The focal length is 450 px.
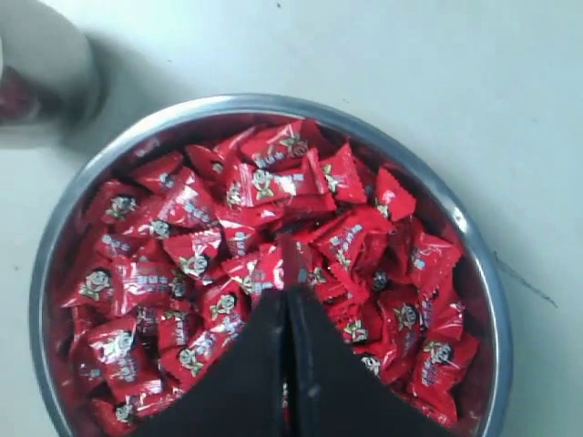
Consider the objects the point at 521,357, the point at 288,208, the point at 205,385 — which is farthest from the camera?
the point at 521,357

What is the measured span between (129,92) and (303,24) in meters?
0.102

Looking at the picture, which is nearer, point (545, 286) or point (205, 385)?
point (205, 385)

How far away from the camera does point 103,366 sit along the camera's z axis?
0.236 meters

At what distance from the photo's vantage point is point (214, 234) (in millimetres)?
230

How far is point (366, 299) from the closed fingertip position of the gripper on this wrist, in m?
0.092

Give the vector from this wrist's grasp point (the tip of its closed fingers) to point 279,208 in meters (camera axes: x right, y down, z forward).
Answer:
(-0.005, -0.028, 0.089)

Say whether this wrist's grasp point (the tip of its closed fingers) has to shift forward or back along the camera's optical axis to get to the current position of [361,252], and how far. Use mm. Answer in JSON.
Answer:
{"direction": "forward", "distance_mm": 81}

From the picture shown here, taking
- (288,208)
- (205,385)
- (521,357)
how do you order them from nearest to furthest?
1. (205,385)
2. (288,208)
3. (521,357)

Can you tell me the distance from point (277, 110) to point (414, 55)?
0.076 meters

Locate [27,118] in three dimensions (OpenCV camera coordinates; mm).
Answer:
(-116, -36, 200)

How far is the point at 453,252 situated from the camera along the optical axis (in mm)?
200

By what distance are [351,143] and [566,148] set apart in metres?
0.104

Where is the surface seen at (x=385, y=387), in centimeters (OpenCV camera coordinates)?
(1.5, 3.0, 7.3)

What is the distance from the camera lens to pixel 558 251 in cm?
22.0

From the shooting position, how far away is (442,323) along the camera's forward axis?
212 millimetres

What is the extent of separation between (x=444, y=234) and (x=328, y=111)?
7.7 centimetres

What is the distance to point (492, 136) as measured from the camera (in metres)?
0.218

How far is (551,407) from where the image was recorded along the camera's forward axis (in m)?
0.229

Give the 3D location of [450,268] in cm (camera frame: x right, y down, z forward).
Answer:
(7.2, 3.1, 20.2)

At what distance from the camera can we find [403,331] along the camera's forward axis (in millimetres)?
216

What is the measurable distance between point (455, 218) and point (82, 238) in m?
0.186

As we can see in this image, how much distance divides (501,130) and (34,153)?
254 mm

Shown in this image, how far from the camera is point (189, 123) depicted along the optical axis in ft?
0.687

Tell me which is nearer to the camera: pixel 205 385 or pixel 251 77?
pixel 205 385

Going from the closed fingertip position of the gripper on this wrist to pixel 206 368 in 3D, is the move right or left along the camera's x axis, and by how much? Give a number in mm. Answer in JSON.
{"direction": "left", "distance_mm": 41}

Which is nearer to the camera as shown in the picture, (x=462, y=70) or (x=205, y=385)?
(x=205, y=385)
